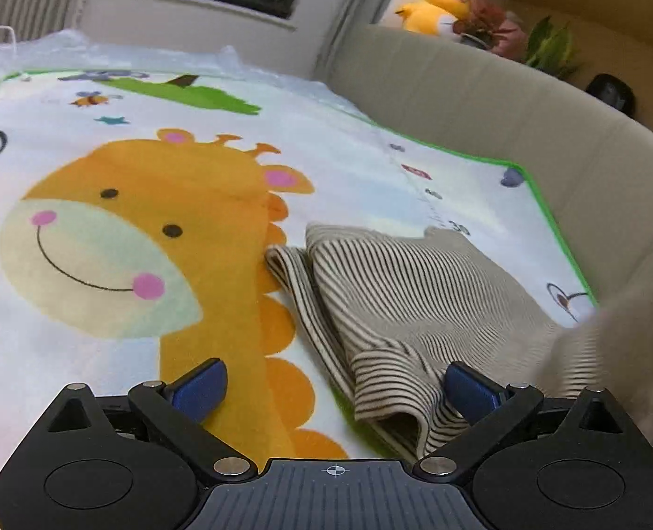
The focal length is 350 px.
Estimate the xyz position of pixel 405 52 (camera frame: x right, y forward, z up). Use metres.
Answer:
(0.240, 0.930, 0.663)

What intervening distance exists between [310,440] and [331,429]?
0.013m

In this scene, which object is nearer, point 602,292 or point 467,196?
point 602,292

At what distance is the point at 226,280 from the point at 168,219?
0.217 feet

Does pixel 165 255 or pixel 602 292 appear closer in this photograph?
pixel 165 255

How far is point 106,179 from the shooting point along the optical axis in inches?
8.77

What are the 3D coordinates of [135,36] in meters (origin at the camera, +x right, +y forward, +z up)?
(-1.067, 1.439, 1.285)

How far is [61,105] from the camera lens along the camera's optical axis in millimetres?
308

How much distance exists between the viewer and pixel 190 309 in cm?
16.8

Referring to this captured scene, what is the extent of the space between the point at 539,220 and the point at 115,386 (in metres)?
0.634

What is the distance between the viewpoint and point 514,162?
24.28 inches

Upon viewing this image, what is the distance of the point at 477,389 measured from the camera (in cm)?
10.5

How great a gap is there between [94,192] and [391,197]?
319mm

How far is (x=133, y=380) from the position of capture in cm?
12.3

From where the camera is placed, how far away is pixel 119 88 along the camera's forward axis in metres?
0.415

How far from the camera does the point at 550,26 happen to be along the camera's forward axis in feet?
2.528

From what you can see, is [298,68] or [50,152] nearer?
[50,152]

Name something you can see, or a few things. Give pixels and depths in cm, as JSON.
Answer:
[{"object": "beige padded wall", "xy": [497, 110], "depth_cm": 65.4}, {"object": "giraffe-print play mat", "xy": [98, 345], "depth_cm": 12.7}, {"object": "yellow plush duck", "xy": [436, 7], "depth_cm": 101.9}]
